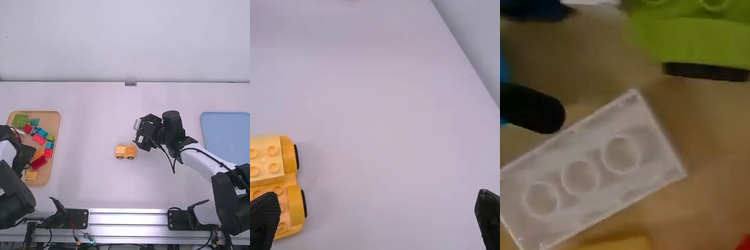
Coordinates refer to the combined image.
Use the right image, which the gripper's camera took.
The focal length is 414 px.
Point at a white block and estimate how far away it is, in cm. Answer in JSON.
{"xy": [583, 174], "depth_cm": 14.6}
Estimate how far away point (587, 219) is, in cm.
14.7
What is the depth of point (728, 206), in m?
0.154
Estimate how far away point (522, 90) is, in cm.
13.0
